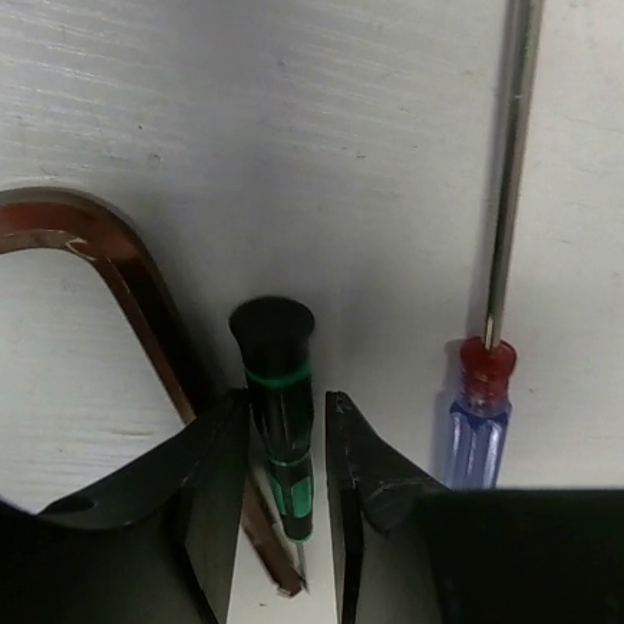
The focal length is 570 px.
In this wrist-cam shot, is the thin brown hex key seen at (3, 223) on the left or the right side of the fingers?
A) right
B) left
B
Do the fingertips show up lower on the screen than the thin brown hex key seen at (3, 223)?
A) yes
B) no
A
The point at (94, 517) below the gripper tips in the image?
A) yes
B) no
A
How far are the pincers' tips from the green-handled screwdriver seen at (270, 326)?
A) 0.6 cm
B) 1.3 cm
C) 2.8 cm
C
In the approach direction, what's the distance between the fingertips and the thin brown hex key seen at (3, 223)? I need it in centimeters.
0.6 cm.
